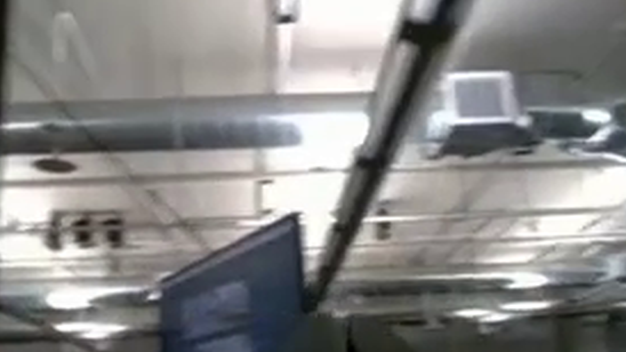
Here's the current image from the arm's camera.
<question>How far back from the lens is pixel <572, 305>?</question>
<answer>The distance between the lens and pixel <572, 305> is 4.791m.</answer>
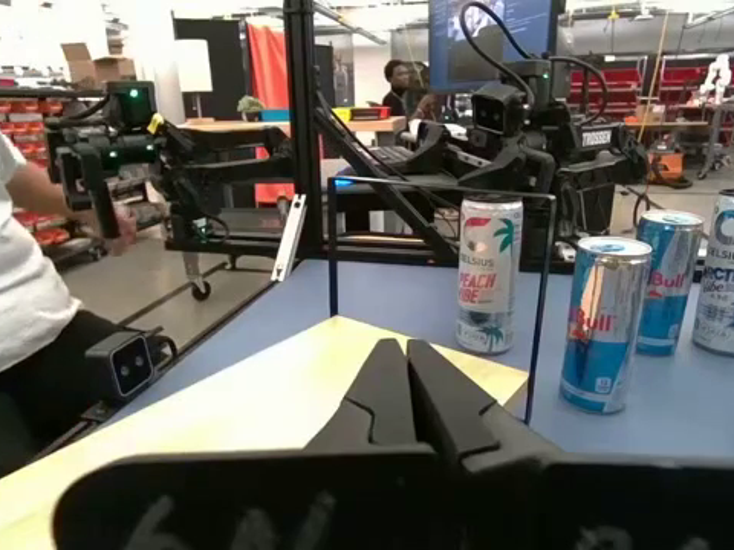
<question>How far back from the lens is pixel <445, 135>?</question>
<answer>The distance between the lens and pixel <445, 135> is 0.633m.</answer>
